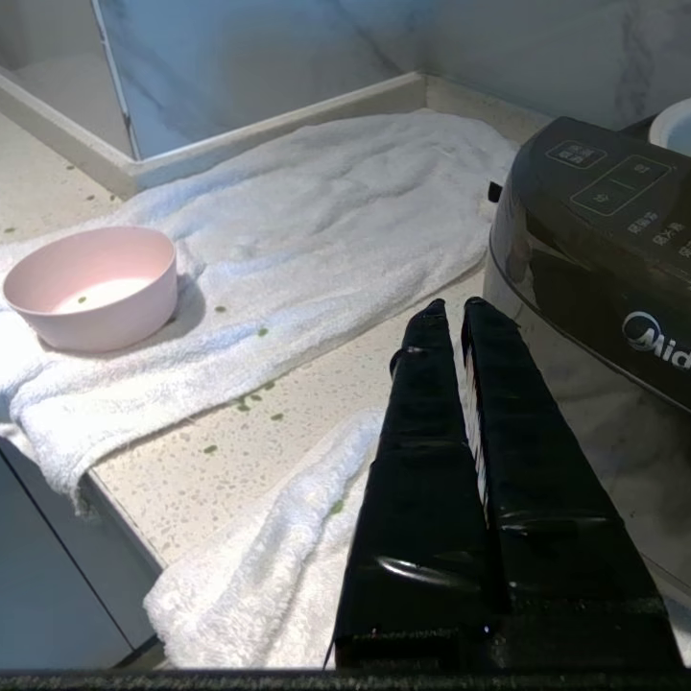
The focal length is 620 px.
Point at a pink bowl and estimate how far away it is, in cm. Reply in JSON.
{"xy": [117, 270], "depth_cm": 49.7}
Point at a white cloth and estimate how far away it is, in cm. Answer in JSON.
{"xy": [241, 603], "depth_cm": 30.0}
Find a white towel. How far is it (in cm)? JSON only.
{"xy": [330, 224], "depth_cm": 58.5}
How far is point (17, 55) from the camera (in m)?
0.662
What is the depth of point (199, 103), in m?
0.601
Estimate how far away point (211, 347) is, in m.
0.446
